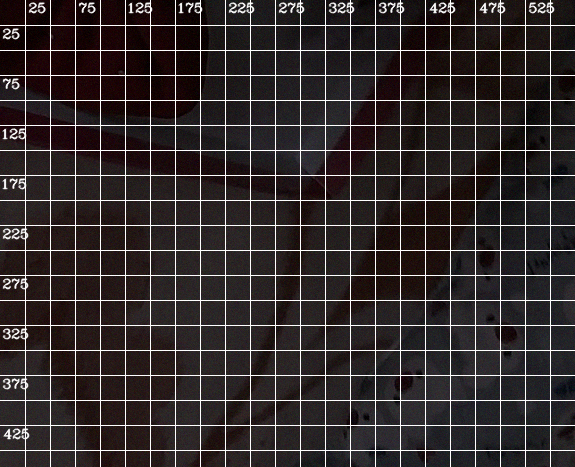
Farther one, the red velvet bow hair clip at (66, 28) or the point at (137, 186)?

point at (137, 186)

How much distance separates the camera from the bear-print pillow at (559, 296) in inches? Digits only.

15

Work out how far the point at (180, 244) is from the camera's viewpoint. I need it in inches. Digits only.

9

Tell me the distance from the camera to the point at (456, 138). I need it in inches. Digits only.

13

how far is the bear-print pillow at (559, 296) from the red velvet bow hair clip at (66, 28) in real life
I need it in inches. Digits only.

16

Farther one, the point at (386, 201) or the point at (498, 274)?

point at (498, 274)

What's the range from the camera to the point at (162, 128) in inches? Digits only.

7

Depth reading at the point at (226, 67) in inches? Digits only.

7

